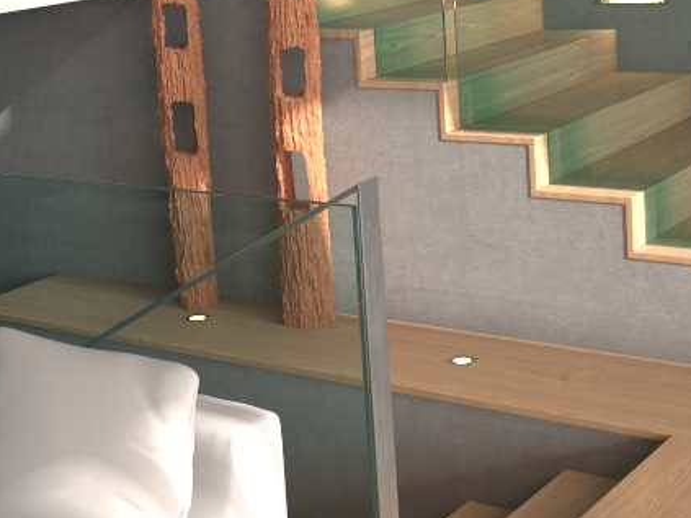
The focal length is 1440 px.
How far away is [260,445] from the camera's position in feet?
7.62

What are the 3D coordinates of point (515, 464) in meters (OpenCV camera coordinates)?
(0.50, 0.60, 4.44)

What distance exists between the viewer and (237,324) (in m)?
2.91

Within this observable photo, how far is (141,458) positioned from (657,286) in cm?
277

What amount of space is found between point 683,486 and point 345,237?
4.94 ft

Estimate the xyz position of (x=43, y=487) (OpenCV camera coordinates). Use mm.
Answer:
(-469, 354, 2250)

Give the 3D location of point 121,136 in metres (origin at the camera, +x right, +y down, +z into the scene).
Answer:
(-0.90, -0.49, 5.75)

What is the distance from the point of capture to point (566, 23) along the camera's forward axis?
4.66 metres

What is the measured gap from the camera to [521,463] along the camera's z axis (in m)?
4.42

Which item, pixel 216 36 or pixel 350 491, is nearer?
pixel 350 491

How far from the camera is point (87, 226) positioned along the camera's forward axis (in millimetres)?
3083

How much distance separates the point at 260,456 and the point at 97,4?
367cm

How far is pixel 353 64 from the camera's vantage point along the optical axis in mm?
5044

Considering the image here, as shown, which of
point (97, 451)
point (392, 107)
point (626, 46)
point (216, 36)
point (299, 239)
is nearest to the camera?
point (97, 451)

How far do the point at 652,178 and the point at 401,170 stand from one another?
2.85 feet

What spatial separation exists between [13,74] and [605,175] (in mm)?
2622

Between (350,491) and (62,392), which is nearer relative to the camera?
(62,392)

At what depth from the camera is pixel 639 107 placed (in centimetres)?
460

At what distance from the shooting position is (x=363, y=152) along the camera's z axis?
16.8 feet

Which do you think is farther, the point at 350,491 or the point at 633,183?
the point at 633,183

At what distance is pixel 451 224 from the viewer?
499 cm

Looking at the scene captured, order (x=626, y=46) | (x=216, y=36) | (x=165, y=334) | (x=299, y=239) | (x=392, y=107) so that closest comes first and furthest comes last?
(x=299, y=239), (x=165, y=334), (x=626, y=46), (x=392, y=107), (x=216, y=36)

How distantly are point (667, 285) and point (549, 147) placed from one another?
58cm
